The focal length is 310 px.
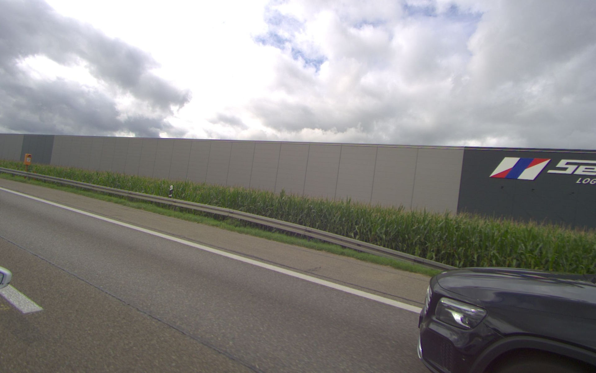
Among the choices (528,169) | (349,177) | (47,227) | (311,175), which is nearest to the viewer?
(47,227)

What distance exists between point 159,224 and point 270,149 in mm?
61544

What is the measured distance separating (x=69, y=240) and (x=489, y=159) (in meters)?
56.1

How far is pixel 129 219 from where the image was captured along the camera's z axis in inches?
407

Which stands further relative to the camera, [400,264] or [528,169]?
[528,169]

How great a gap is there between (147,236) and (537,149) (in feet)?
184

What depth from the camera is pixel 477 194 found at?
49.7 metres

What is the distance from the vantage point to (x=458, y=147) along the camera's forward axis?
51.6 meters

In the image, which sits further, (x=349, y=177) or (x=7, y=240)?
(x=349, y=177)

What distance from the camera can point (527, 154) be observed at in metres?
46.9

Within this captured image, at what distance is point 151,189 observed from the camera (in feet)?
66.8

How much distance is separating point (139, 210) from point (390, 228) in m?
11.6

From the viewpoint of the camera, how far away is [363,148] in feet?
196

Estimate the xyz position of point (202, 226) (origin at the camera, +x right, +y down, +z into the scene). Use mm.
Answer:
(-3866, 1213, 12274)

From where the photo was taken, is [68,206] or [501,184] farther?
[501,184]

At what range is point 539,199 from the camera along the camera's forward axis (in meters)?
45.7

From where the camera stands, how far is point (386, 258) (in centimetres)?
938

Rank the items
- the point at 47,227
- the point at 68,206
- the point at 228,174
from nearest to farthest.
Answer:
the point at 47,227 < the point at 68,206 < the point at 228,174

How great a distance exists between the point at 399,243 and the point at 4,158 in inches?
1807

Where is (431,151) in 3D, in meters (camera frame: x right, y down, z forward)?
(23.13, -7.31, 53.71)

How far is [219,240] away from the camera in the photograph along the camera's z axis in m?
8.82

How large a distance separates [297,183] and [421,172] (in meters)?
25.4

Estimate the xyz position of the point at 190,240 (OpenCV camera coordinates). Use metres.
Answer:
(-2.84, 1.15, 8.00)
